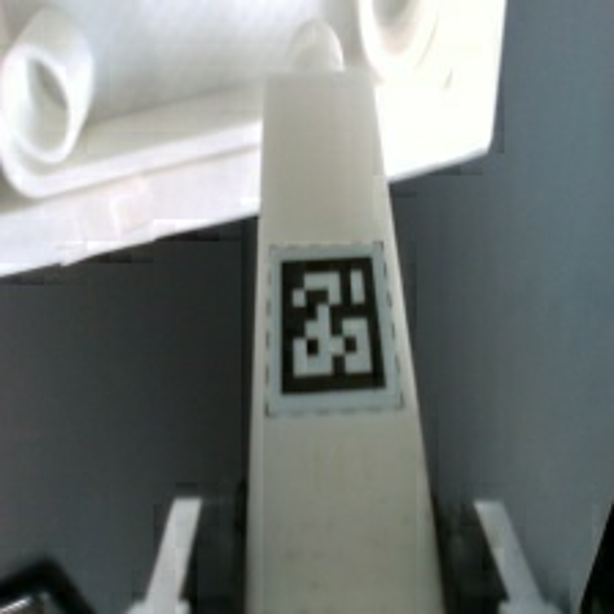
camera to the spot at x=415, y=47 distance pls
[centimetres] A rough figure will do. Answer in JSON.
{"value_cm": 20}

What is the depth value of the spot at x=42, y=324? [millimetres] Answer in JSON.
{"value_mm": 277}

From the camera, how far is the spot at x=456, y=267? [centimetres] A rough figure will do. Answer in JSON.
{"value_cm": 28}

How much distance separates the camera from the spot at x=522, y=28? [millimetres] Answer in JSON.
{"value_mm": 225}

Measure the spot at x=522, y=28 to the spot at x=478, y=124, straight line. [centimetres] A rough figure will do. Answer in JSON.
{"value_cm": 4}

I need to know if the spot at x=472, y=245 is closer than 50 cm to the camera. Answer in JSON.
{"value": true}

